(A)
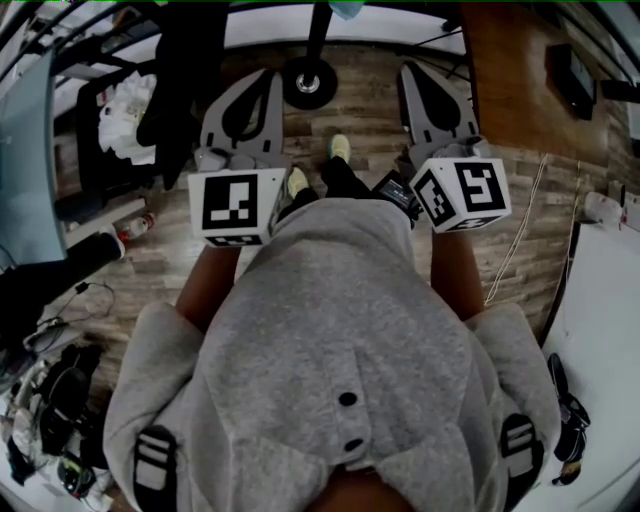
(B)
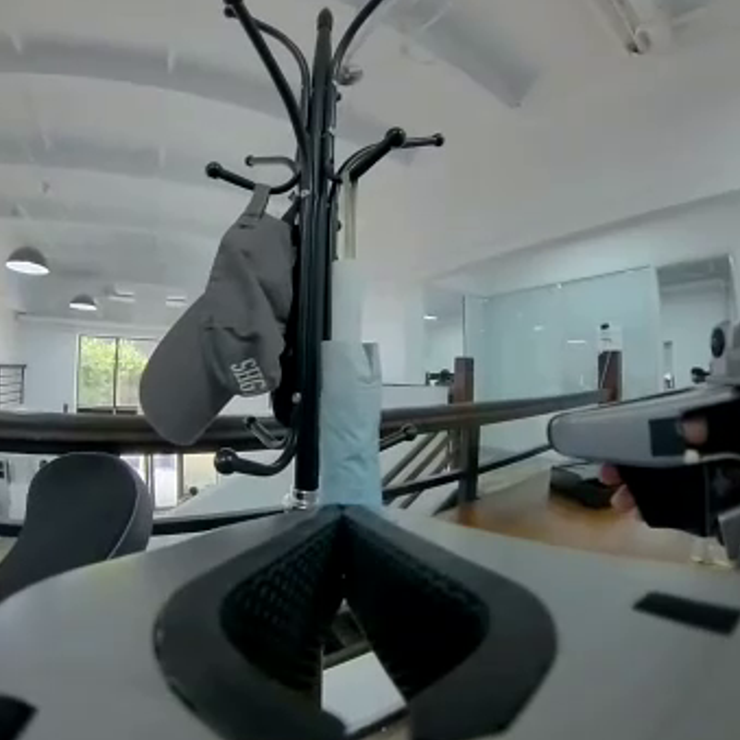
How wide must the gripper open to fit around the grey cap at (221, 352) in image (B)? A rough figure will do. 101 millimeters
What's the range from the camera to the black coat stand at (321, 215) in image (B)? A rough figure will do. 382 millimeters
